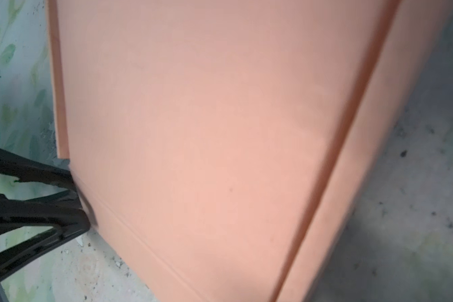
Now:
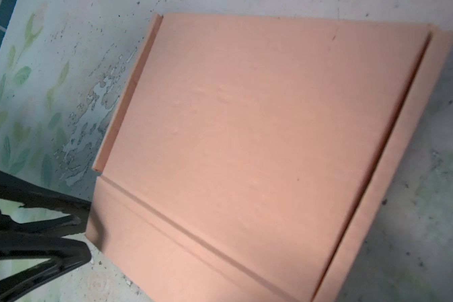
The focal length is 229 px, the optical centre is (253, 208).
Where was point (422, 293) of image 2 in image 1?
[452, 259]
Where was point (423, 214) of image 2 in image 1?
out of view
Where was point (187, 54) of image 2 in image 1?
out of view
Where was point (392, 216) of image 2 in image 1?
[414, 169]
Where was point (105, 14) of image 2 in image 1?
out of view
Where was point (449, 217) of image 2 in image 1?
out of view
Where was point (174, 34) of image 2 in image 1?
out of view
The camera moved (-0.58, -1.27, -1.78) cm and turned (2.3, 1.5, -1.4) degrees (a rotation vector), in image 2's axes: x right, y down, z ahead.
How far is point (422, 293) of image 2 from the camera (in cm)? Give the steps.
Match in image 1: (452, 259)
Lens distortion: small, but non-square pixels can throw off triangulation
Depth ≈ 10.2 cm
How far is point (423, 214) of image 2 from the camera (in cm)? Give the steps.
Match in image 1: out of view, so can't triangulate
Depth ≈ 10.5 cm
